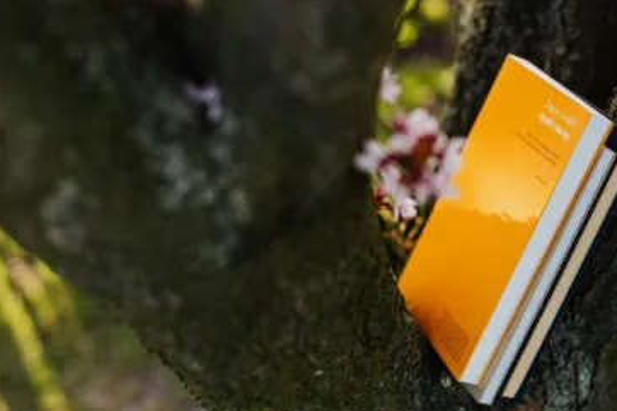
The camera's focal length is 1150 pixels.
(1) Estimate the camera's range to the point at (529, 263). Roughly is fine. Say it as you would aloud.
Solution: Seventy centimetres.
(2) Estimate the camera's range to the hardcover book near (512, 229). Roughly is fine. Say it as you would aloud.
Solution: Seventy-one centimetres.
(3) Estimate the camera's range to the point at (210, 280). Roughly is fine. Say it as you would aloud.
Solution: Fifty-eight centimetres.
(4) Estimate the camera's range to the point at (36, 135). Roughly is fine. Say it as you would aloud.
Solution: Fifty-three centimetres.
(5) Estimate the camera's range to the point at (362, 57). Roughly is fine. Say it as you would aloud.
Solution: Fifty-three centimetres.
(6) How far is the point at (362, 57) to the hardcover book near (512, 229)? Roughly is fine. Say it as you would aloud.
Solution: Twenty-two centimetres.
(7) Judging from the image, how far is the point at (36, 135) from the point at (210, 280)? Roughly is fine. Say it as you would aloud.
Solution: Eleven centimetres.
